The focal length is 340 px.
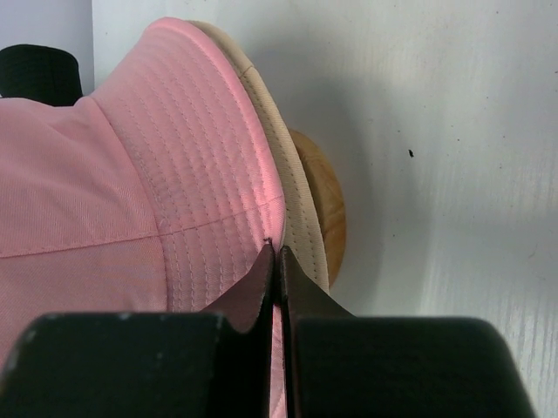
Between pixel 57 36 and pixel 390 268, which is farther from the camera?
pixel 57 36

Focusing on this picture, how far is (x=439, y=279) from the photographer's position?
18.8 centimetres

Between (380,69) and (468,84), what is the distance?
0.05 meters

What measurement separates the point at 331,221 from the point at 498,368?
7.55 inches

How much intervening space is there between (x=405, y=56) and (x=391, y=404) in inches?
8.03

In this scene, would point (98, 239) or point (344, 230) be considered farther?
point (344, 230)

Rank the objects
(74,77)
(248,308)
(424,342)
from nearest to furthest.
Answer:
(424,342) → (248,308) → (74,77)

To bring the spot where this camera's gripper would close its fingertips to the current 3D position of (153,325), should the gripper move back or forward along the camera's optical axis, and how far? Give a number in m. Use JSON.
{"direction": "back", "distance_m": 0.115}

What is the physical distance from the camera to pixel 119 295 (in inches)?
6.01

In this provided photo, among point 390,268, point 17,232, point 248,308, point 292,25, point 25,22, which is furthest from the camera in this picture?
point 25,22

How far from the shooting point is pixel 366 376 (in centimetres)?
3.1

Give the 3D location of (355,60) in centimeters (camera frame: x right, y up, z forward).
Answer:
(4.7, 9.7, 21.9)

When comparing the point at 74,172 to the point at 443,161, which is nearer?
the point at 74,172

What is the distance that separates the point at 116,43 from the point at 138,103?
19.71 inches

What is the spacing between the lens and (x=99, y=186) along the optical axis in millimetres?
161

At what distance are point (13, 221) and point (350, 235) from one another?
7.24 inches

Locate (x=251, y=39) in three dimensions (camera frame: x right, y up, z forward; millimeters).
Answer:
(-28, 151, 297)

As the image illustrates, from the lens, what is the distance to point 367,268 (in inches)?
8.80

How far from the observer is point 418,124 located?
19.1 cm

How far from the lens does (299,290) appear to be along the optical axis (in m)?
0.10

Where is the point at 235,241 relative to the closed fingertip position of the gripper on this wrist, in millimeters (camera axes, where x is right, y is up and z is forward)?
(-20, 3, 7)

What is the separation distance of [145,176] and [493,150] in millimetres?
170

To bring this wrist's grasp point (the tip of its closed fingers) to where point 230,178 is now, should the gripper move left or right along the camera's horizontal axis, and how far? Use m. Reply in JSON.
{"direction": "left", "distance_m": 0.023}

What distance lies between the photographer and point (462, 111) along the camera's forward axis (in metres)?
0.17

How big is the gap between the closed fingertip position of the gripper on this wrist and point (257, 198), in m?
0.03

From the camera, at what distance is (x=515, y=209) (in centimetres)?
15.8

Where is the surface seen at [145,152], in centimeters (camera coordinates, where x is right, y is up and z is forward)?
(-6.9, 2.9, 17.0)
